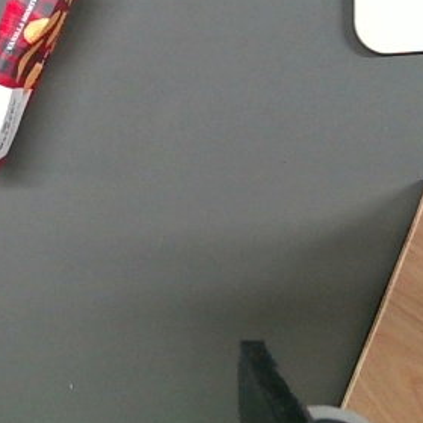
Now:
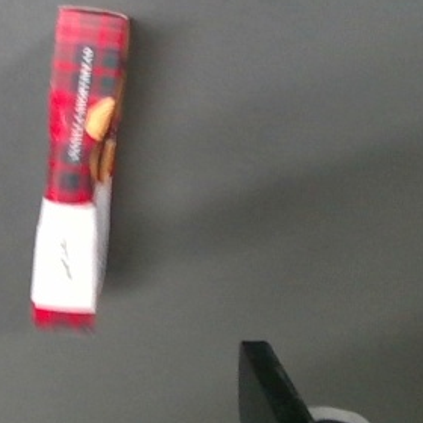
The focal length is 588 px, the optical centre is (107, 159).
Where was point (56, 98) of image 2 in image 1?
[11, 6]
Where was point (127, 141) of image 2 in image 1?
[51, 73]
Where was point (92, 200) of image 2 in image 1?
[14, 86]
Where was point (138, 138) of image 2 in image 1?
[60, 71]
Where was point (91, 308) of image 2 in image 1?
out of view
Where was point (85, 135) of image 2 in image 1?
[22, 37]
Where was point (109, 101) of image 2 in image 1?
[45, 20]
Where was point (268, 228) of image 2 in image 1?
[134, 170]
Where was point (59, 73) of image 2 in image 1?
out of view
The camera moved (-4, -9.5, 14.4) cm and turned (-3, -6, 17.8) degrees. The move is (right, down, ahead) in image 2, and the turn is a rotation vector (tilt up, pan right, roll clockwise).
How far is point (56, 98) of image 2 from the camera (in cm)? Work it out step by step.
Match in image 1: (11, 6)
Lens distortion: small
With the camera's turn undone = (11, 6) rotated by (3, 6, -17.8) degrees = (25, 3)
Parallax in y = 3 − 98 = -95 px
Pixels from centre = 3 − 159 = -156 px
Depth = (focal length × move down − pixels from centre × move ahead) ÷ parallax = (588 × (-9.5) − (-156) × 14.4) ÷ (-95) = (-5586 − (-2246.4)) ÷ (-95) = -3339.6 ÷ (-95) = 35.2 cm
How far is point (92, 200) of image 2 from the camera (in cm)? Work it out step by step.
Match in image 1: (14, 86)
Lens distortion: small
With the camera's turn undone = (14, 86) rotated by (3, 6, -17.8) degrees = (53, 79)
Parallax in y = 79 − 200 = -121 px
Pixels from centre = 79 − 159 = -80 px
Depth = (focal length × move down − pixels from centre × move ahead) ÷ parallax = (588 × (-9.5) − (-80) × 14.4) ÷ (-121) = (-5586 − (-1152)) ÷ (-121) = -4434 ÷ (-121) = 36.6 cm
